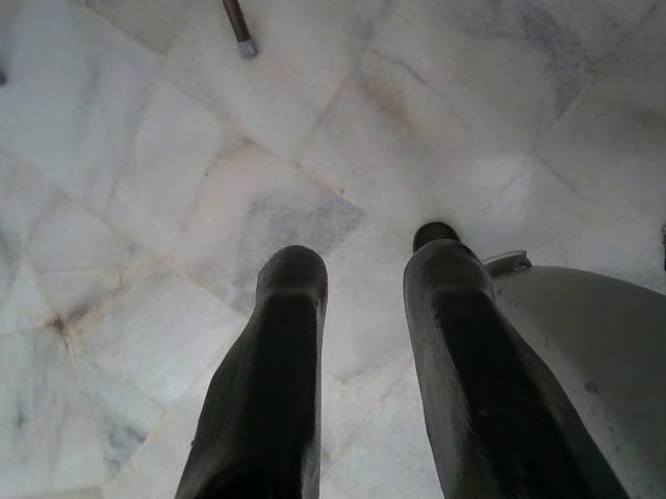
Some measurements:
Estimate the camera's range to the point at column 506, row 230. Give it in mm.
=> Close to 562 mm.
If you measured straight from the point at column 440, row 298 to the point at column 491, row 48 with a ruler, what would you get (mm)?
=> The distance is about 573 mm.
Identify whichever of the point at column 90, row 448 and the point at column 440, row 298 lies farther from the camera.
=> That would be the point at column 90, row 448.
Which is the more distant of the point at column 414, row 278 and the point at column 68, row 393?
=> The point at column 68, row 393 is farther.
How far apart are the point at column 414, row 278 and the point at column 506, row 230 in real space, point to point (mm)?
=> Roughly 517 mm in a straight line.
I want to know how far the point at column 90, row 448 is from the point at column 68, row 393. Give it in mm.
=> My estimate is 103 mm.
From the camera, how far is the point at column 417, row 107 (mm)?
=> I'd say 566 mm.
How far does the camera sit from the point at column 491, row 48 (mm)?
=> Approximately 546 mm.
